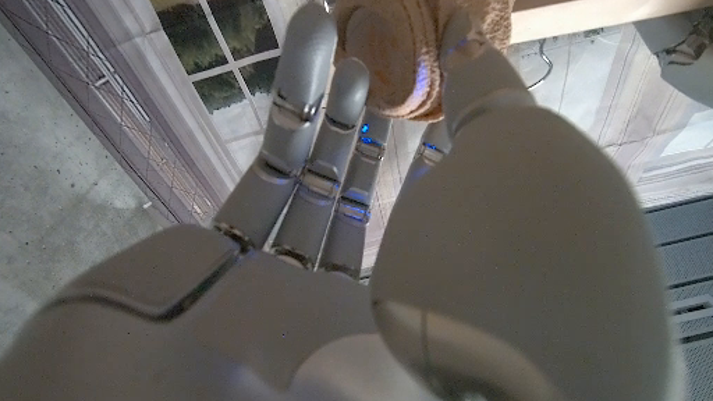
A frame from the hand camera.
| distance from camera to the slat located at (x=616, y=3) | 7.9 inches |
| point (x=107, y=20) depth | 18.6 inches |
| point (x=99, y=28) depth (from camera) | 18.7 inches |
